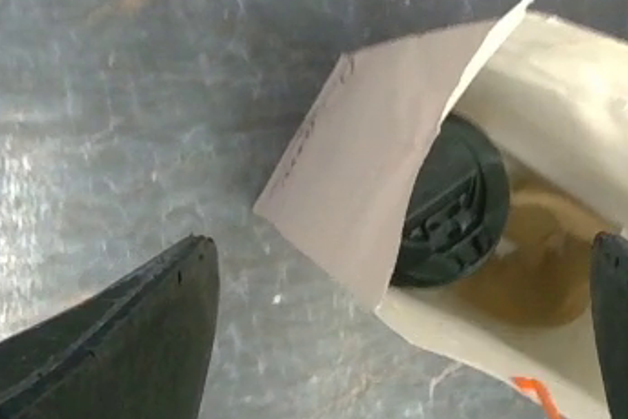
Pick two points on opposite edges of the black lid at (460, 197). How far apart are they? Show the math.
Actual span ≈ 7.9 cm
Edges: (439, 284), (478, 129)
Apparent span = sqrt((478 - 439)^2 + (284 - 129)^2) = 160 px
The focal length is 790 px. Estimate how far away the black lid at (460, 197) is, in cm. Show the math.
Depth = focal length * actual span / apparent span = 790 * 7.9 / 160 = 39.0 cm
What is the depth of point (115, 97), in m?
0.459
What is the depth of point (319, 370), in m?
0.507
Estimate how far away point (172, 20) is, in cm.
46.7
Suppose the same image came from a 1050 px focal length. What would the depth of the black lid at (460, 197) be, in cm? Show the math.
Depth = focal length * actual span / apparent span = 1050 * 7.9 / 160 = 51.8 cm
